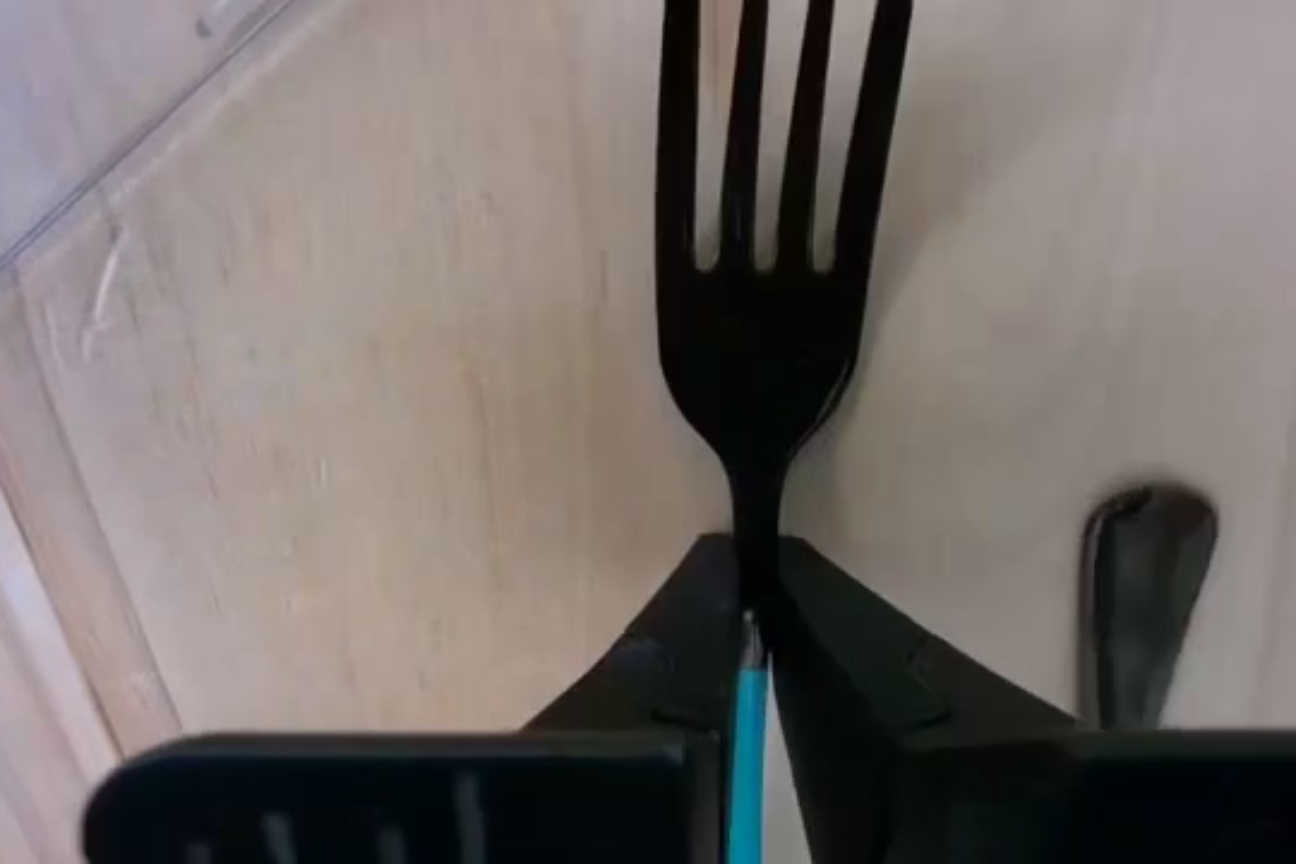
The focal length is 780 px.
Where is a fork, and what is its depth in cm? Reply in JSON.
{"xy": [759, 325], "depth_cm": 9.5}
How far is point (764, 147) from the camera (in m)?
0.090
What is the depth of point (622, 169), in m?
0.091
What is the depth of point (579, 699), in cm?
6.2
